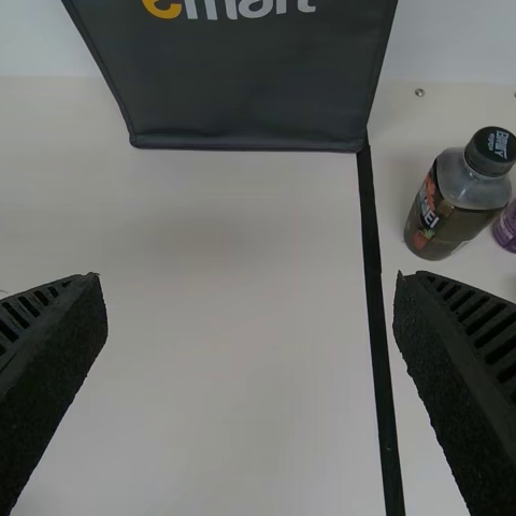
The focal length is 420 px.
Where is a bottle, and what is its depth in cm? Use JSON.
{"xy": [464, 192], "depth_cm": 37.0}
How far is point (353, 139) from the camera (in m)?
0.534
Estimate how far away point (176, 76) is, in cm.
44.7
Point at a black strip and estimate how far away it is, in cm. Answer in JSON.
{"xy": [367, 188], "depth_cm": 52.4}
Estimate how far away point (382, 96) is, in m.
0.591
